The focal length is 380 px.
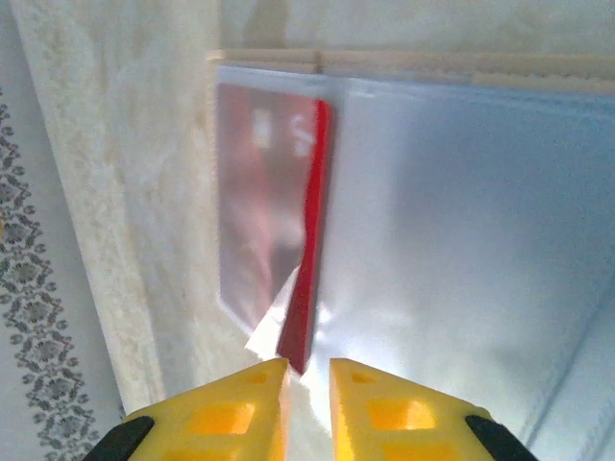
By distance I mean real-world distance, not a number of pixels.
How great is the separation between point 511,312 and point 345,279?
0.147 feet

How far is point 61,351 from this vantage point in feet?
1.838

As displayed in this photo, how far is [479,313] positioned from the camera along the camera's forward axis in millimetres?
82

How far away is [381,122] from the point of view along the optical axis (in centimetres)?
9.1

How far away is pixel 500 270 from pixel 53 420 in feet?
2.222

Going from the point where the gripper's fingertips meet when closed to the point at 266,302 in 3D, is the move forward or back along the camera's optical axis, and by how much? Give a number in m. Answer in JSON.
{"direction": "forward", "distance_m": 0.036}

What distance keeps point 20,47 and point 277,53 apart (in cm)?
66.7

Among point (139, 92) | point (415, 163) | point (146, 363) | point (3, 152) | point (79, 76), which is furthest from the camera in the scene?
point (3, 152)

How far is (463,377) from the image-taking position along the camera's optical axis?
88 mm

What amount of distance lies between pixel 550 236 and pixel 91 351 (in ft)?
2.179

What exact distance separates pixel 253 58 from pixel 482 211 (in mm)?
90

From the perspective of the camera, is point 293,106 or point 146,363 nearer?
point 293,106

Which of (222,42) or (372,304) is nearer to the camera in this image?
(372,304)

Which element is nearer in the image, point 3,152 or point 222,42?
point 222,42

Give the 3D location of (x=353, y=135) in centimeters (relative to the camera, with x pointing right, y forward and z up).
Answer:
(1.2, 9.7, 2.5)

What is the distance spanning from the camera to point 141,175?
242 mm

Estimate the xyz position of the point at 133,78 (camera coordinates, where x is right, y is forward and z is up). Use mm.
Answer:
(-100, 215, 90)

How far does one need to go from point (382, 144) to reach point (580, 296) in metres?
0.051

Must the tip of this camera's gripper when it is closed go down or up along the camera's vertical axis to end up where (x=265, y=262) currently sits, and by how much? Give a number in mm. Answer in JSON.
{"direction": "up", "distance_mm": 26}

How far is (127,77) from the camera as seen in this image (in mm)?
223

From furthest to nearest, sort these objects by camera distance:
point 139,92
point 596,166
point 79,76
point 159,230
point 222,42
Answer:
point 79,76 → point 159,230 → point 139,92 → point 222,42 → point 596,166

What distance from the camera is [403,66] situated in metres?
0.084

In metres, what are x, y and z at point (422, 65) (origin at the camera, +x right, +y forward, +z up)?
(0.024, 0.080, 0.036)

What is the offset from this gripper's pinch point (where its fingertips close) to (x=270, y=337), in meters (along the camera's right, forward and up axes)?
(-0.014, 0.039, -0.001)

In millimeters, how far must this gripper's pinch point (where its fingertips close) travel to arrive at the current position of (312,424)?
67

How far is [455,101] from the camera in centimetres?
7.6

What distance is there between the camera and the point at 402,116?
8.6cm
